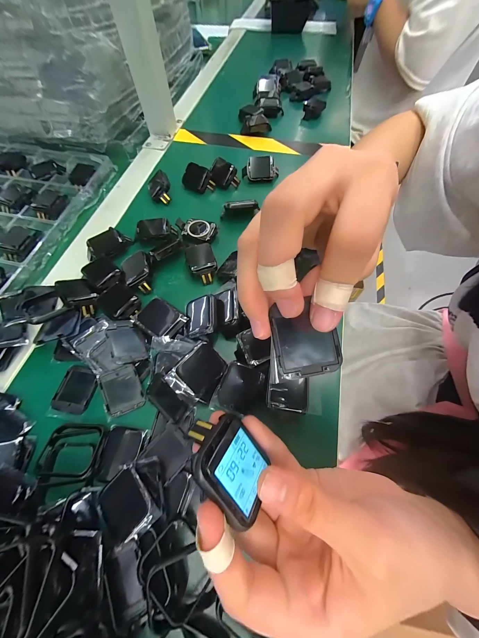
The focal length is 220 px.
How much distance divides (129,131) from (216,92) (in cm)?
32.5

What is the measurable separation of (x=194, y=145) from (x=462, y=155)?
368 millimetres

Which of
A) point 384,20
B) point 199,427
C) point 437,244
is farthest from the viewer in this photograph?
point 384,20

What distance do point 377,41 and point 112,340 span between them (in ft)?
2.931

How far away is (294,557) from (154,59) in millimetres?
534

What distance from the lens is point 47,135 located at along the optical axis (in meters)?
0.357

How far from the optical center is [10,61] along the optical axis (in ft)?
0.924

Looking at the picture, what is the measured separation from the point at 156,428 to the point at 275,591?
129mm

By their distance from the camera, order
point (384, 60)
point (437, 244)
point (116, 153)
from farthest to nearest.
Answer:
point (384, 60)
point (116, 153)
point (437, 244)

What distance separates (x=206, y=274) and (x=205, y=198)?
0.152 meters

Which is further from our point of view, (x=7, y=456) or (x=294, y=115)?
(x=294, y=115)

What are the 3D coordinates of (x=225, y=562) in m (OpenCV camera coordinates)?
(-0.006, 0.099, 0.091)

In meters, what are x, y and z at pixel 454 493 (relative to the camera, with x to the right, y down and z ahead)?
(0.152, 0.123, 0.158)

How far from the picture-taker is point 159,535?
15.0 centimetres

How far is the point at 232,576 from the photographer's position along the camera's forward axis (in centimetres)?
9.1

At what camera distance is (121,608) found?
0.138 metres

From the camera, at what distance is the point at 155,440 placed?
183 mm

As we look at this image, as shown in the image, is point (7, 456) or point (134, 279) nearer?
point (7, 456)

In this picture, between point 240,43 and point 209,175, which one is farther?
point 240,43

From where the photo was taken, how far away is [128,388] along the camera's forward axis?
20.2 centimetres

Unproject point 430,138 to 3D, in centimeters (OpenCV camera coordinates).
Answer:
(18.1, -17.1, 21.2)

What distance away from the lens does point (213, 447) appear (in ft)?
0.349

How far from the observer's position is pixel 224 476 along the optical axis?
0.331 ft
